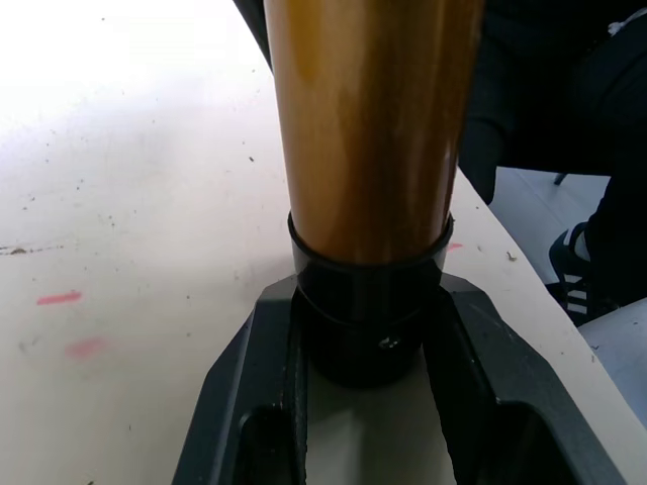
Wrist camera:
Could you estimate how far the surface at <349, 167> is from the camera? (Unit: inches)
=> 2.2 in.
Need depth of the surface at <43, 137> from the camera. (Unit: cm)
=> 17.7 cm.
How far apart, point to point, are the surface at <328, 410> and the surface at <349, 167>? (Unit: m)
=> 0.060 m.
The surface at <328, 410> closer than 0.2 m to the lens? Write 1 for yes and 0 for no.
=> 1
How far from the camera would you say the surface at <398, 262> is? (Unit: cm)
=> 6.5 cm.
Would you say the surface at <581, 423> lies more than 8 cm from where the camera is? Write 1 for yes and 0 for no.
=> 0
